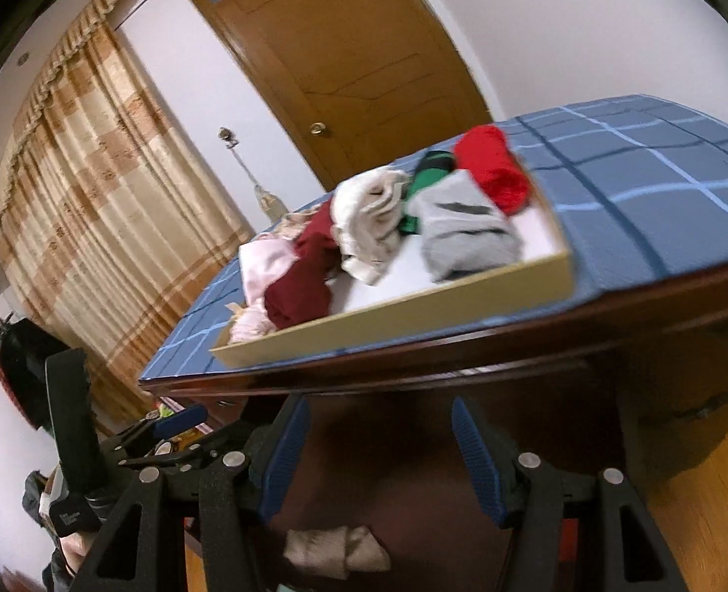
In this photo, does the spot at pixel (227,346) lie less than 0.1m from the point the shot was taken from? No
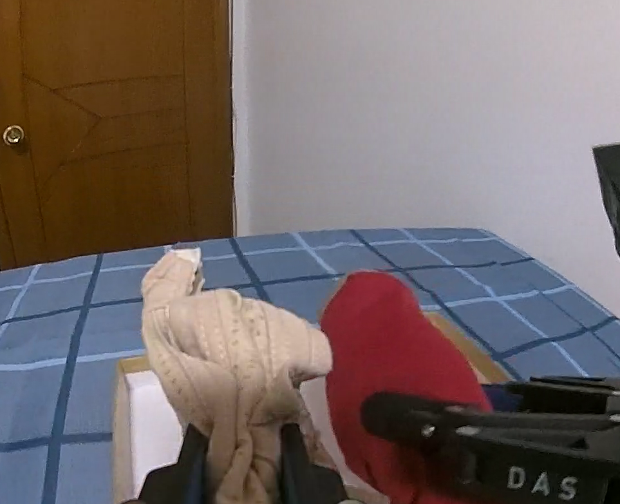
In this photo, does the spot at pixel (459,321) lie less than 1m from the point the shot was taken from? Yes
